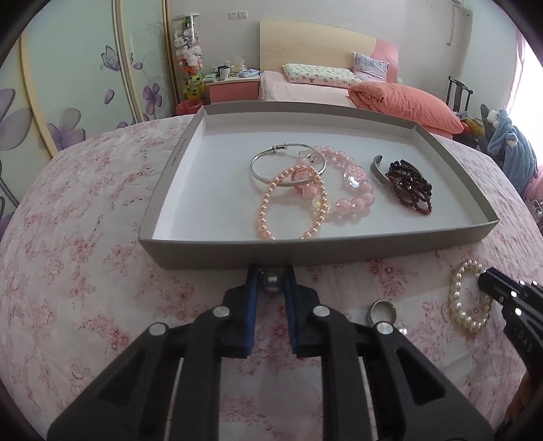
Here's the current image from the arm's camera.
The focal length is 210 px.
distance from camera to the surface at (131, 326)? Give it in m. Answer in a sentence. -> Relative to the camera, the surface at (131, 326) sits at a depth of 0.101m.
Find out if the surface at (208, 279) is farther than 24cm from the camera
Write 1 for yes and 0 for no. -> 0
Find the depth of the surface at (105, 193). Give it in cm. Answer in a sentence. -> The surface at (105, 193) appears at a camera distance of 17.9cm.
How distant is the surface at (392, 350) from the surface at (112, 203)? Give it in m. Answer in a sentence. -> Measured in 3D, the distance from the surface at (112, 203) to the surface at (392, 350) is 0.242m.
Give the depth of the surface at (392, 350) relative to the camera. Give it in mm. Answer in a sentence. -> From where the picture was taken, the surface at (392, 350) is about 51mm away.
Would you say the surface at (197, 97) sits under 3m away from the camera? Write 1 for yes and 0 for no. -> 1
